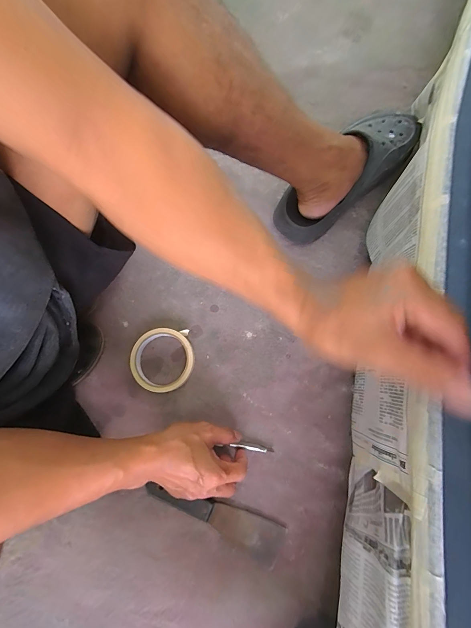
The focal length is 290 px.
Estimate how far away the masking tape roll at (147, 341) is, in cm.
44.5
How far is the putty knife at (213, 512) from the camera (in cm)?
40.0
